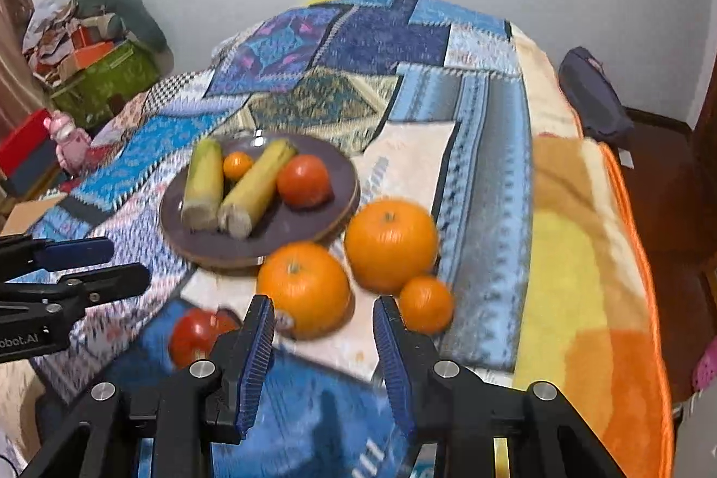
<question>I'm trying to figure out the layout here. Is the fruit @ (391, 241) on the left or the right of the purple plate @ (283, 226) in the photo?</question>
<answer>Right</answer>
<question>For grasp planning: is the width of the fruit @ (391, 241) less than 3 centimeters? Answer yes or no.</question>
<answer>No</answer>
